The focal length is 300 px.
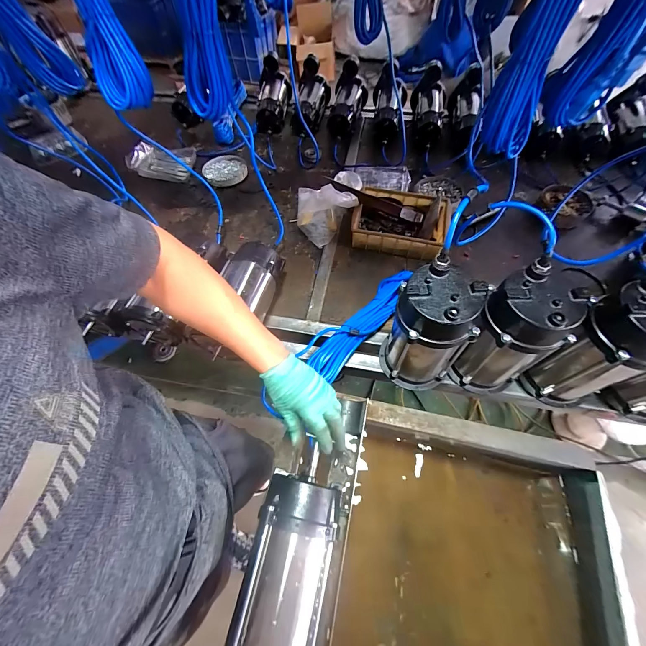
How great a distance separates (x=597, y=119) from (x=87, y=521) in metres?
1.482

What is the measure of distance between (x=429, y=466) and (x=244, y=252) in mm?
647

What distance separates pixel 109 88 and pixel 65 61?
11.0 cm

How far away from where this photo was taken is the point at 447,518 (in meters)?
0.657

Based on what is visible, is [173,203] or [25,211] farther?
[173,203]

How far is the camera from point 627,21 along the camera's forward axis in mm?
397

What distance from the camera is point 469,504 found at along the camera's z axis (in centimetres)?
66.9

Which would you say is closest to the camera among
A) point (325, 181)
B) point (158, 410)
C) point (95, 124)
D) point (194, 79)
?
point (158, 410)

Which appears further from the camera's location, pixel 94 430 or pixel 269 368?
pixel 269 368

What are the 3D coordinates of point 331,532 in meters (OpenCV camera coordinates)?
(0.012, 0.296, 0.424)

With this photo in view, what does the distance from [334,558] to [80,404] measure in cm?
46.7

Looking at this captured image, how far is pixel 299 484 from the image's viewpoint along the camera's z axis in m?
0.447

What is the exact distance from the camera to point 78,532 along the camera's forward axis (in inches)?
8.41

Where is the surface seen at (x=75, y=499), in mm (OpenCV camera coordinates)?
(-168, 120, 204)

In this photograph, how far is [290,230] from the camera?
2.831ft

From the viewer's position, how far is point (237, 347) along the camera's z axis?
0.447 metres

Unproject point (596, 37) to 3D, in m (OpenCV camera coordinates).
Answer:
(0.386, -0.404, 0.424)

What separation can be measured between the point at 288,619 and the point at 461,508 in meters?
0.458

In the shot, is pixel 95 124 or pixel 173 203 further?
pixel 95 124

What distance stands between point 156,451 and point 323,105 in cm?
122.7

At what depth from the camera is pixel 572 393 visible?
0.568 m

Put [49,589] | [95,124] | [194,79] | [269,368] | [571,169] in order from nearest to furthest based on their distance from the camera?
[49,589] < [269,368] < [194,79] < [571,169] < [95,124]

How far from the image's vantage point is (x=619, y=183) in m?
0.826
